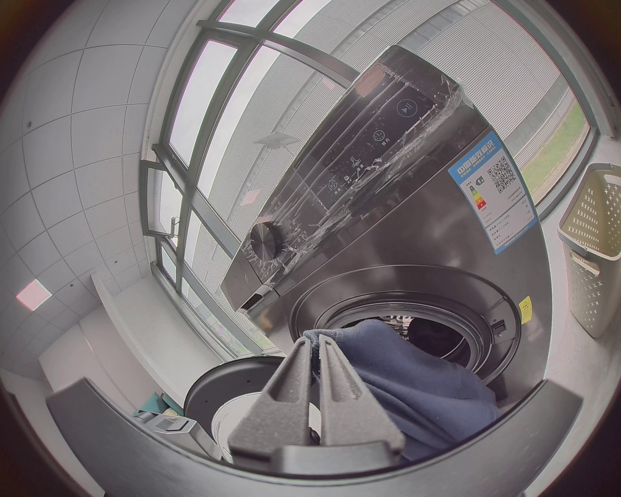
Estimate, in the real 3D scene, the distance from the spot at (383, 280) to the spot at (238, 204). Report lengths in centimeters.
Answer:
141.3 cm
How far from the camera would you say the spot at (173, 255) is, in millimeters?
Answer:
2332 mm
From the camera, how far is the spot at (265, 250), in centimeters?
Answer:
24.8 cm
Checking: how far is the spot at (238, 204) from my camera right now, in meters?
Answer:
1.351 m
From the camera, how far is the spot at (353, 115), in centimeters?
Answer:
13.6 cm
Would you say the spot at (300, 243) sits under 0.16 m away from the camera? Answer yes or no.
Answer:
no
